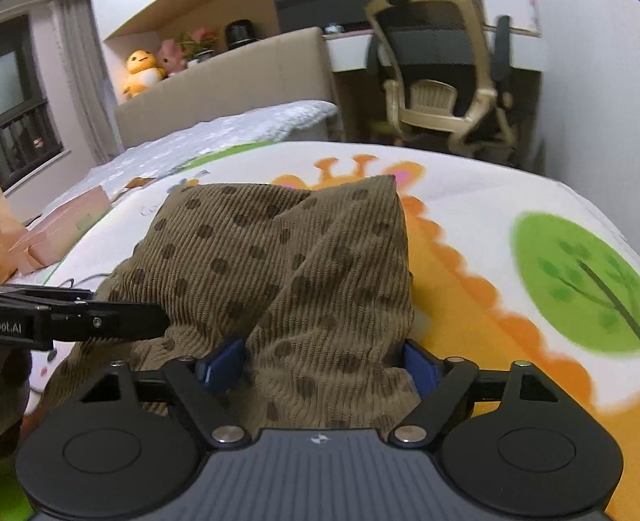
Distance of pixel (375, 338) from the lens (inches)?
Roughly 5 inches from the viewpoint.
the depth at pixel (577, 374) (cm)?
It's 11 centimeters away.
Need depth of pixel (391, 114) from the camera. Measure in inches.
The camera is 42 inches from pixel (391, 114).
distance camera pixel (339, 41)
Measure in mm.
Maybe 1073 millimeters.
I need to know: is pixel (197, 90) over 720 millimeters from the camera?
yes
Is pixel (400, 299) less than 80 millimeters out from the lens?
no
